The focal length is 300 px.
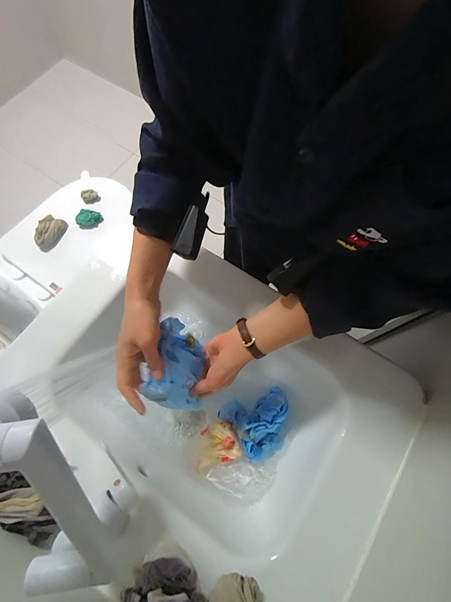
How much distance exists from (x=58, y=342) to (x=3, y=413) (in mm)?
305

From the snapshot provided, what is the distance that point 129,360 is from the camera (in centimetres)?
40.6

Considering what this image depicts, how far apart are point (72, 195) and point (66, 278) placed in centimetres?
33.5

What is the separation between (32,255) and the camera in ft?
3.498

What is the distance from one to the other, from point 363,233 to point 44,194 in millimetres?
2611

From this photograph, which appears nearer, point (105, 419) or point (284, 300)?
point (284, 300)

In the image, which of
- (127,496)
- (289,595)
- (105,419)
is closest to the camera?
(127,496)

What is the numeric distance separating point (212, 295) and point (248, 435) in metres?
0.265

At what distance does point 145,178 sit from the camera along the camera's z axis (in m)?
0.396

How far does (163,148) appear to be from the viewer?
0.368 metres

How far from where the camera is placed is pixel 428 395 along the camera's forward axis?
46.6 cm

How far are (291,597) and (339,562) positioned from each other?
0.087 m

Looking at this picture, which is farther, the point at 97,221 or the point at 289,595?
the point at 97,221

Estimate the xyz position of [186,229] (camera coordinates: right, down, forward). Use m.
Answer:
(-0.052, -0.097, 0.403)

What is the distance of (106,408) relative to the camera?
0.549m

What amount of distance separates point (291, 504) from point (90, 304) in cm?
47.4

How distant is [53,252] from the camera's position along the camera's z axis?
3.570 feet

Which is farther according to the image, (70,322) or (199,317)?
(199,317)

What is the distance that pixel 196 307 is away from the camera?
0.595 m

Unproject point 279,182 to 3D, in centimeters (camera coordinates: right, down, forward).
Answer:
(5.1, -11.3, 28.4)

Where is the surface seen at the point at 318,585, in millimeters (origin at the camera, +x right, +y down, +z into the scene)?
(130, 399, 418)

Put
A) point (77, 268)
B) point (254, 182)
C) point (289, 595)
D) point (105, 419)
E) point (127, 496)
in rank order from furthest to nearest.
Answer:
1. point (77, 268)
2. point (105, 419)
3. point (289, 595)
4. point (127, 496)
5. point (254, 182)

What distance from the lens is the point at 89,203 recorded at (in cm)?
116.2
